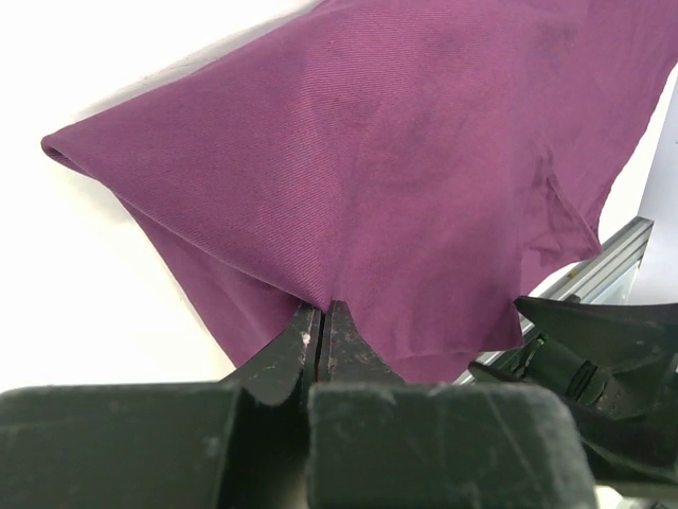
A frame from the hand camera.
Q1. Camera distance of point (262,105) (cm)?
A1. Approx. 13.8 centimeters

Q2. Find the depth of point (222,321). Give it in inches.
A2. Approx. 7.7 inches

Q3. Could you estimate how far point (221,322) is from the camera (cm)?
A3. Approx. 19.5 centimeters

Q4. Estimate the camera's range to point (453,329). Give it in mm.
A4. Approx. 261 millimeters

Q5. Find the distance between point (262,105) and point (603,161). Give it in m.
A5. Approx. 0.407 meters

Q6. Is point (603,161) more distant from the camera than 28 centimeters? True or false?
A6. True

